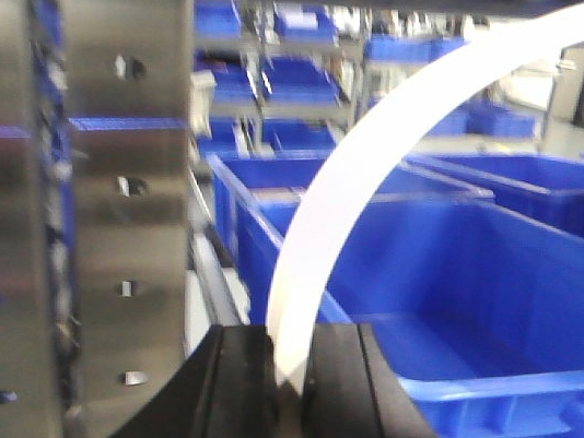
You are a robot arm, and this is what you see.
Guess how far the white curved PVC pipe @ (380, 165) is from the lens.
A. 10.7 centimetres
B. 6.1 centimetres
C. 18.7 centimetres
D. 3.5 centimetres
A
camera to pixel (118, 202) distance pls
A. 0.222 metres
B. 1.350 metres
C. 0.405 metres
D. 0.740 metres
A
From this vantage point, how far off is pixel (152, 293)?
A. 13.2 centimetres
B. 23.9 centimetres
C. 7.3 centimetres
B
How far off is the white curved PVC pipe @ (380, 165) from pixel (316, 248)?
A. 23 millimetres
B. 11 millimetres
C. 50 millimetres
A
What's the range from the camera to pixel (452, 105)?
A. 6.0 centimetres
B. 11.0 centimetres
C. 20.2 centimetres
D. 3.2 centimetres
B
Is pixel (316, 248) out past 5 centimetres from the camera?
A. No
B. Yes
B
